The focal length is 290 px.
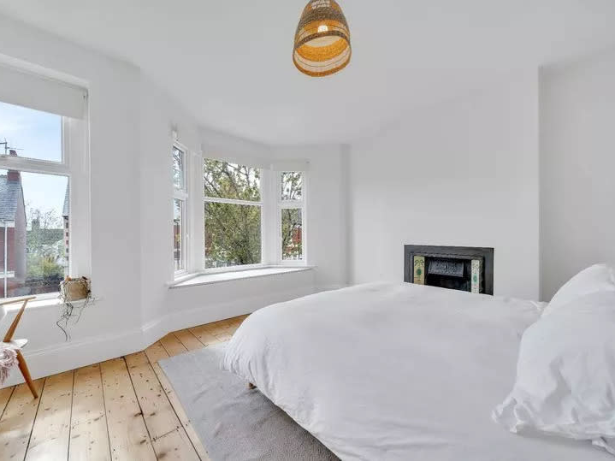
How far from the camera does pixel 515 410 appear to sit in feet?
2.69

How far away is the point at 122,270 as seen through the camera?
2463mm

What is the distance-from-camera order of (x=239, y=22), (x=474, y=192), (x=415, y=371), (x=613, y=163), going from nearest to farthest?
(x=415, y=371) < (x=239, y=22) < (x=613, y=163) < (x=474, y=192)

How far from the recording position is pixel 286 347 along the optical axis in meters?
1.41

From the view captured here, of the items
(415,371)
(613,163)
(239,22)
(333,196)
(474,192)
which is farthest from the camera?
(333,196)

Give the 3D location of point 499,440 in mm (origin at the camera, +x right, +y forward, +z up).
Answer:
(510, 798, -562)

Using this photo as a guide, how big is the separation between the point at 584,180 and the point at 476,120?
3.67 ft

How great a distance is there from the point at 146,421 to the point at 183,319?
162 centimetres

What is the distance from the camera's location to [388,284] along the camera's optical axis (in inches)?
98.7

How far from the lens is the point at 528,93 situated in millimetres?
2851

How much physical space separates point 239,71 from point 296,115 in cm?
112

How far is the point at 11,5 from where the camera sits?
1844mm

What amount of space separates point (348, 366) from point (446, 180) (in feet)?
9.75

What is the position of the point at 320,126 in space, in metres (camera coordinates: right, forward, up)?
(0.17, 4.03, 1.45)

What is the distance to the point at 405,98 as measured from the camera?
332 cm

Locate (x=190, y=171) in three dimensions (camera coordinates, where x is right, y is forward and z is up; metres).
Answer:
(-1.57, 3.80, 0.79)

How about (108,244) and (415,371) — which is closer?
(415,371)

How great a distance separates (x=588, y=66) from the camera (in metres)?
2.69

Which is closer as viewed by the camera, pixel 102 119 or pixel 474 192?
pixel 102 119

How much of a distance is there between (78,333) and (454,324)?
2719 millimetres

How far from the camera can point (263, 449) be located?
1438 mm

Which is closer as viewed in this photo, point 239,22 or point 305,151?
point 239,22

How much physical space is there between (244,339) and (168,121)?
2608 mm
